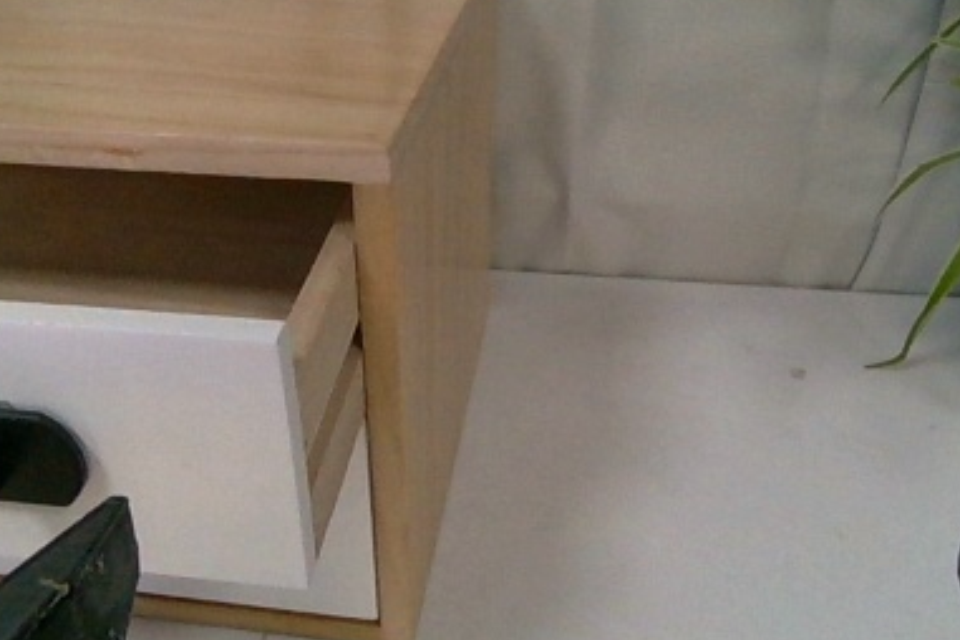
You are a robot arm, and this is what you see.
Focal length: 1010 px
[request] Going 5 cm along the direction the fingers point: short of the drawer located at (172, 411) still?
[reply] Yes.
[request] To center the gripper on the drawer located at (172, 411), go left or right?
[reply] Left.
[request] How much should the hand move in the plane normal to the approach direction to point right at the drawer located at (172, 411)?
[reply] Left 7.3 cm, down 7.2 cm.
